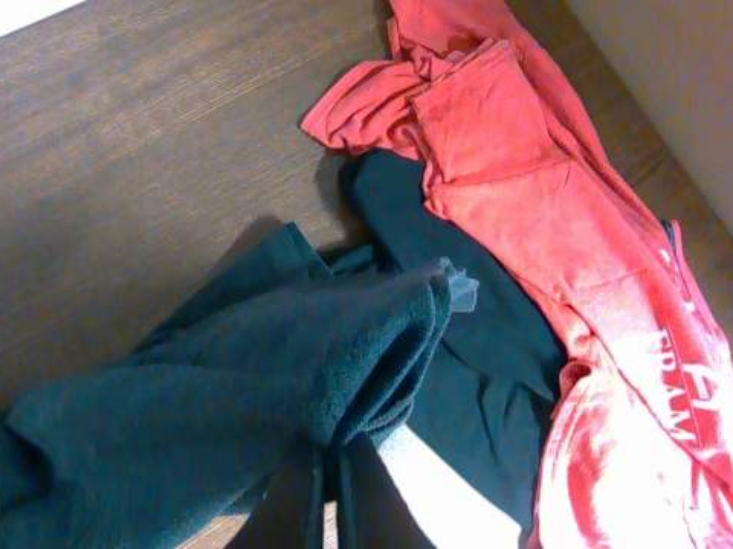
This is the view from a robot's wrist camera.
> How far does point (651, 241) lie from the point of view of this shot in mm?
467 mm.
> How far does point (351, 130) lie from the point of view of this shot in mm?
444 mm.
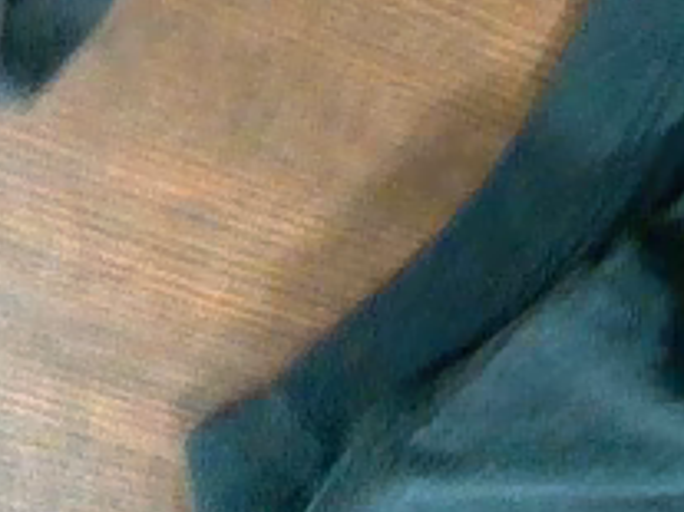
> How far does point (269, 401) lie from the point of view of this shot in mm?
190 mm.
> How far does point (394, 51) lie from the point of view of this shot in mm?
175 mm.
